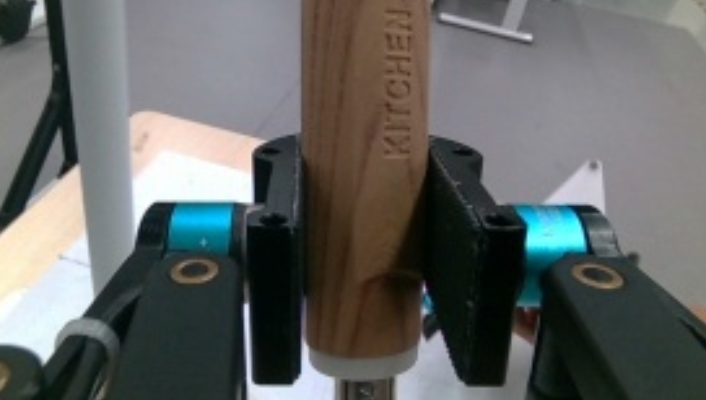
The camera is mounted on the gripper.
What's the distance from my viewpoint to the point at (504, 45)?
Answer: about 287 cm
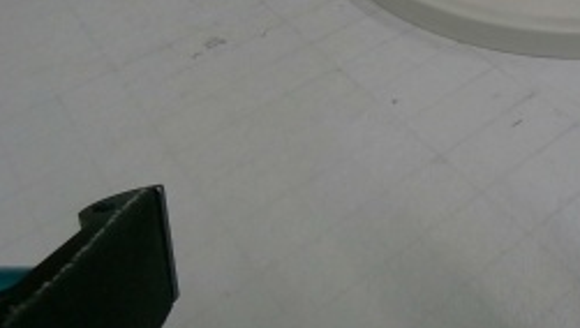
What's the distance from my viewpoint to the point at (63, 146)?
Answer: about 19 cm
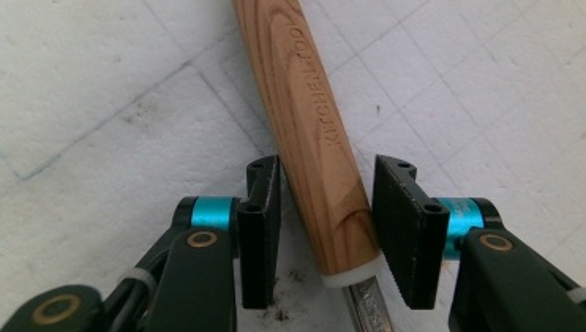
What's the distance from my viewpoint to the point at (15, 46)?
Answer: about 11 cm
